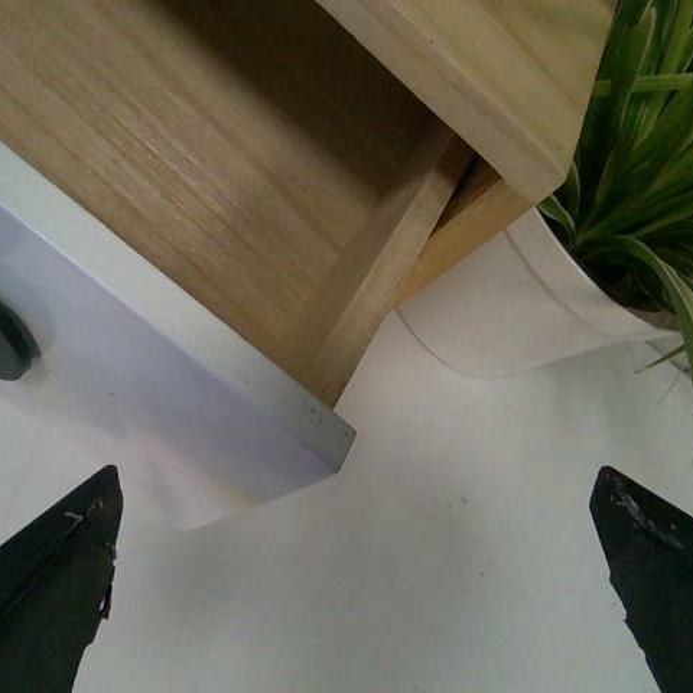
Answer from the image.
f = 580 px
Check: the plant @ 682,173 lies to the left of the end effector? (yes/no)
no
Check: the white pot @ 516,309 lies to the left of the end effector? (yes/no)
no
How far forward must the end effector still travel before its fingertips come level with the plant @ 682,173?
Looking down the gripper's axis, the fingertips are behind the plant @ 682,173 by 8.1 inches.
wrist camera vertical offset from the gripper axis to the plant @ 682,173
On the wrist cam picture, the plant @ 682,173 is away from where the fingers aim, vertically, by 0.3 inches up.
